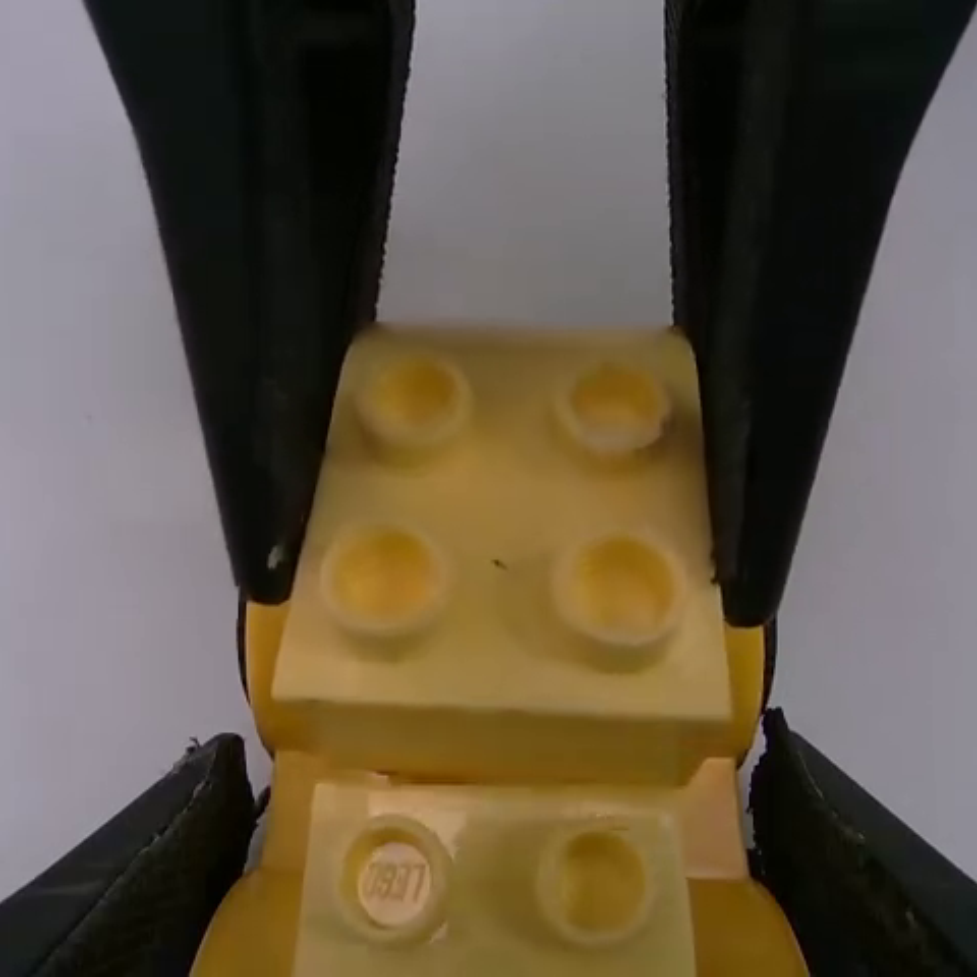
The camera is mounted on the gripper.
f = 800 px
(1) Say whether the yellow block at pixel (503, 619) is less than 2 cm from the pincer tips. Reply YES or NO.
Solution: NO
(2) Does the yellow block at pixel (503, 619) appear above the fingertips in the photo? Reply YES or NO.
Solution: YES
